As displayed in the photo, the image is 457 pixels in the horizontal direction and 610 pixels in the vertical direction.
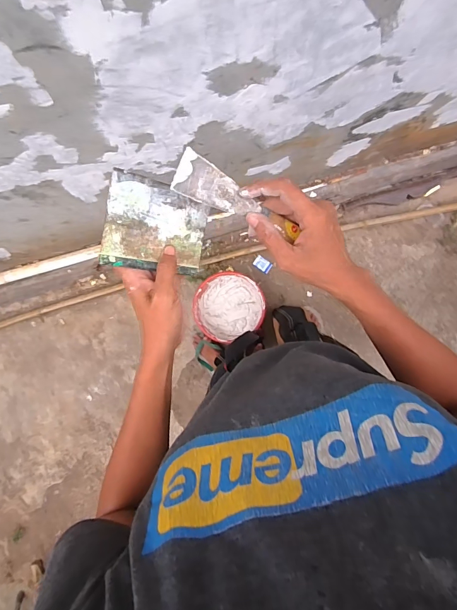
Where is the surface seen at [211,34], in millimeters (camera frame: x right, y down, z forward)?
(-23, -371, 496)

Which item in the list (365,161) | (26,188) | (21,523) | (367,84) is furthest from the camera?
(21,523)

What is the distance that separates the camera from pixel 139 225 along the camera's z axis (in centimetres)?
36.0

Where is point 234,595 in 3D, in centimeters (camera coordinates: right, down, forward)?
(0.3, 15.2, 18.9)

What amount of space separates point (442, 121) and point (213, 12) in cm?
86.9

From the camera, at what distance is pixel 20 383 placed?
1546 mm

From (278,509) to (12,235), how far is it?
1.172 metres

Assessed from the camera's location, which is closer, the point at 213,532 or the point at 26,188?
the point at 213,532

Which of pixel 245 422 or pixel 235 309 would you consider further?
pixel 235 309

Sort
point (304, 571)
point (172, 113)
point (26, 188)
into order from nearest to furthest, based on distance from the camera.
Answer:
point (304, 571) → point (172, 113) → point (26, 188)

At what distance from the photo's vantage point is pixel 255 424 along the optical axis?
0.295m

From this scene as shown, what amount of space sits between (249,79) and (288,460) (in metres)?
0.618

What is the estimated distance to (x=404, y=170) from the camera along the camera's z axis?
48.66 inches

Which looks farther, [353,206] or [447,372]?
[353,206]

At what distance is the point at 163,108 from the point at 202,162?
38.7 centimetres

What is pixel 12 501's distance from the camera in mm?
1581

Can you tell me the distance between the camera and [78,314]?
1503mm

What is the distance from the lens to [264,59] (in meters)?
0.580

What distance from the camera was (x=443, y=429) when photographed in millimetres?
235

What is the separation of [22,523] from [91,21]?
1916 mm

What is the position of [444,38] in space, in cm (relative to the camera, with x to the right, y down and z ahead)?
(39.1, -48.2, 65.4)

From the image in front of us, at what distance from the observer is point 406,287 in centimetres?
136.0

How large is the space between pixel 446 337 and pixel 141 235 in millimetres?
1351
